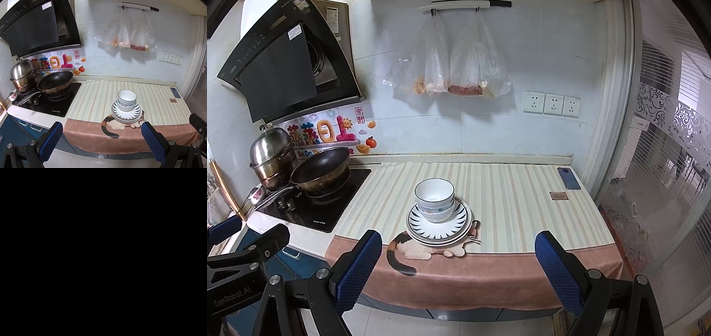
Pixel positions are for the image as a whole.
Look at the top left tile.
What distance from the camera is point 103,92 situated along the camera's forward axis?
760 millimetres

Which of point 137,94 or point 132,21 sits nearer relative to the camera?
point 132,21

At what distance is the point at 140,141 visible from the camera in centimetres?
43.3

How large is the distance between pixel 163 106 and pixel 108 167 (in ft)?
2.915

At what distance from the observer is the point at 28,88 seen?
66.1 cm

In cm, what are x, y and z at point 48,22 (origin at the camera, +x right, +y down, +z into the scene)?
(-33.5, -39.4, 43.4)

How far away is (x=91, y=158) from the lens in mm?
874

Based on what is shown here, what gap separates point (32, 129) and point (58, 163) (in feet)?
1.996

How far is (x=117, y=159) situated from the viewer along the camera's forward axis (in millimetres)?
838

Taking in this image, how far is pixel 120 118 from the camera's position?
1.666 feet

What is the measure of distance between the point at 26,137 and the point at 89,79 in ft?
3.559

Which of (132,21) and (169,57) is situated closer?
(132,21)

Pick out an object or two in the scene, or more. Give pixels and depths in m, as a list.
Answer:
- wok [55,83]: 0.743 m
- phone [175,92]: 0.724 m
- counter [155,97]: 0.694 m
- small brown card [173,101]: 0.651 m
- steel pot [22,75]: 0.587 m

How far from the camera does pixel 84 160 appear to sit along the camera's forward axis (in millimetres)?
850

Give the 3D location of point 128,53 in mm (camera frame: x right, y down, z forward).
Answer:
(199, -253, 738)

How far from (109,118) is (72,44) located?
586 millimetres

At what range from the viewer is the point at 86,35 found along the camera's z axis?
685mm
